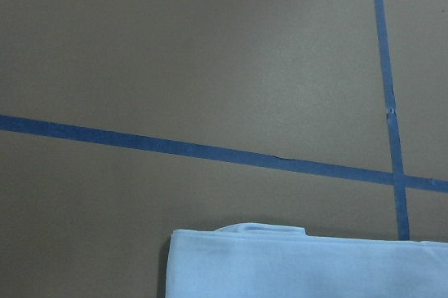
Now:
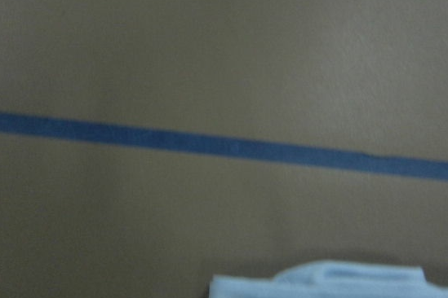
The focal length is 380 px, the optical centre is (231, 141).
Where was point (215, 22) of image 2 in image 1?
[175, 48]
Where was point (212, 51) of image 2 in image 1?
[172, 70]
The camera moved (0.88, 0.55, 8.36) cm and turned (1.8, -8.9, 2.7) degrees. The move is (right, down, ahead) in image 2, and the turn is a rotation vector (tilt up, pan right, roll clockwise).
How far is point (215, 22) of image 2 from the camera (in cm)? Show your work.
In image 1: (175, 48)
Lens distortion: small
With the camera's turn undone = (175, 48) rotated by (-1.8, 8.9, -2.7) degrees = (231, 63)
Parallax in y = 63 − 22 = 41 px
Pixels from centre = 63 − 141 = -78 px
Depth = (focal length × move down − pixels from centre × move ahead) ÷ parallax = (380 × 0.55 − (-78) × 8.36) ÷ 41 = (209 − (-652.08)) ÷ 41 = 861.08 ÷ 41 = 21.0 cm
